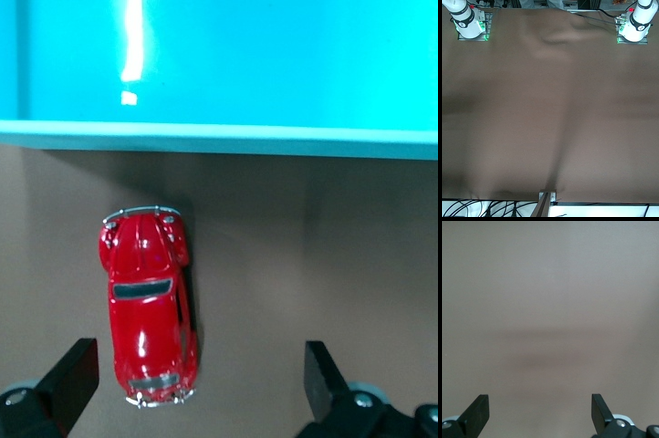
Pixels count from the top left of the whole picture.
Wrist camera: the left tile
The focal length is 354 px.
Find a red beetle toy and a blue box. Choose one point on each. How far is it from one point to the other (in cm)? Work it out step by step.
Red beetle toy: pixel (147, 306), depth ≈ 18.3 cm
Blue box: pixel (299, 137), depth ≈ 11.4 cm
Offset in the image plane ≈ 9.6 cm
Depth offset = 18.3 - 11.4 = 6.9 cm
Total distance = √(offset in the image plane² + depth offset²) = √(9.6² + 6.9²) = 11.8 cm
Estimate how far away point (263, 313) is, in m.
0.218
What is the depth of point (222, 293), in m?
0.216
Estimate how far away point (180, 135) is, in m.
0.112
